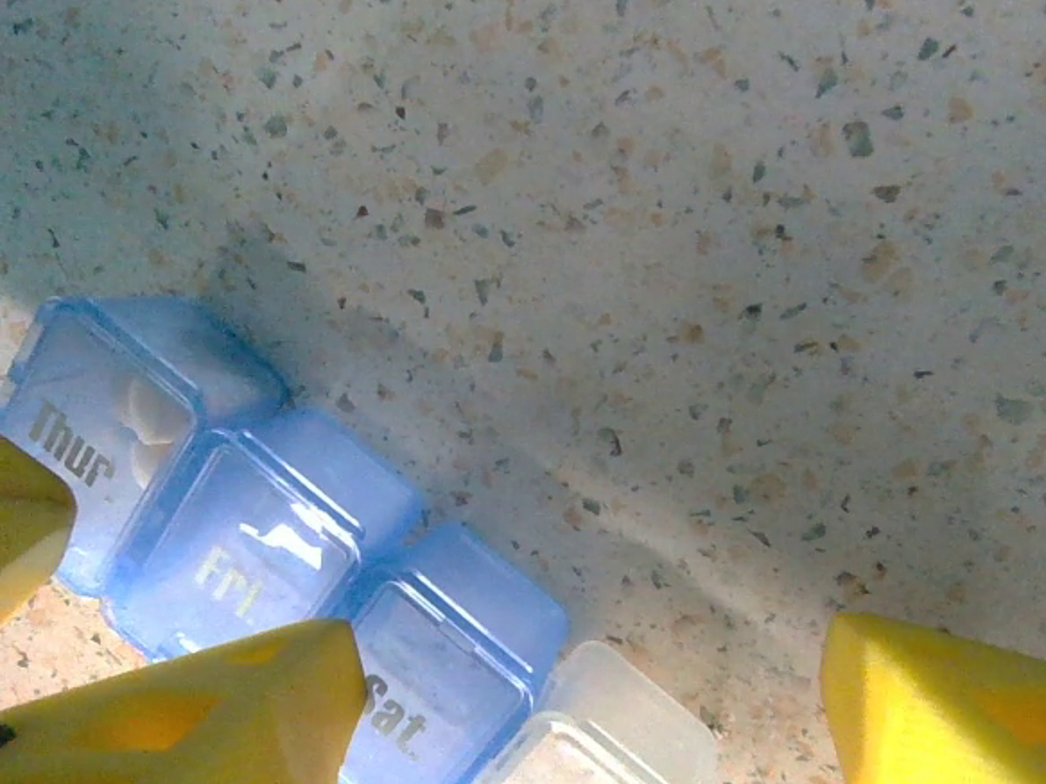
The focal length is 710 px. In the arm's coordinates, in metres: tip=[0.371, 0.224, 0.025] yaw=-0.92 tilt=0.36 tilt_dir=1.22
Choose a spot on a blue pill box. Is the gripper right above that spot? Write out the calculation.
Blue pill box: pixel (113, 383)
Where the gripper would land: (606, 599)
Error right in the image: about -0.066 m
Error up in the image: about 0.035 m
Image right, in the arm's axes = (cos(yaw), sin(yaw)) = (cos(-0.92), sin(-0.92)) = (0.606, -0.796)
Image up, in the arm's axes = (-sin(yaw), cos(yaw)) = (0.796, 0.606)
Move = error right * image right + error up * image up = -0.066 * (0.606, -0.796) + 0.035 * (0.796, 0.606) = (-0.012, 0.074) m
Target = tip + move = (0.371, 0.224) + (-0.012, 0.074) = (0.359, 0.298) m
Length of the move = sqrt((-0.012)^2 + 0.074^2) = 0.075 m
Lined up (within 0.02 m)? 0.075 >= 0.02, so no
